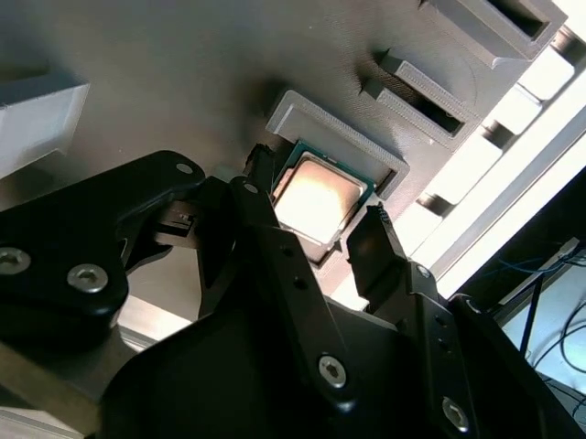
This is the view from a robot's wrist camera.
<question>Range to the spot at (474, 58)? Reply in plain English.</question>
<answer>By my estimate, the spot at (474, 58) is 135 millimeters from the camera.</answer>
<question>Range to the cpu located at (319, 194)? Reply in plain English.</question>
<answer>By my estimate, the cpu located at (319, 194) is 147 millimeters from the camera.</answer>
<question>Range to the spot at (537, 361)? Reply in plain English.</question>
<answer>By my estimate, the spot at (537, 361) is 1235 millimeters from the camera.</answer>
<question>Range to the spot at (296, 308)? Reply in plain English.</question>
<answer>By my estimate, the spot at (296, 308) is 73 millimeters from the camera.</answer>
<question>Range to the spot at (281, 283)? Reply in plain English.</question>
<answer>By my estimate, the spot at (281, 283) is 77 millimeters from the camera.</answer>
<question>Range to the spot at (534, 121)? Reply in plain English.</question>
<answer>By my estimate, the spot at (534, 121) is 153 millimeters from the camera.</answer>
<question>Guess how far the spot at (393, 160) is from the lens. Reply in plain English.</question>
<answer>Relative to the camera, the spot at (393, 160) sits at a depth of 143 millimeters.</answer>
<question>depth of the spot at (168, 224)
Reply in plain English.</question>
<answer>Seen from the camera, the spot at (168, 224) lies at a depth of 106 millimeters.</answer>
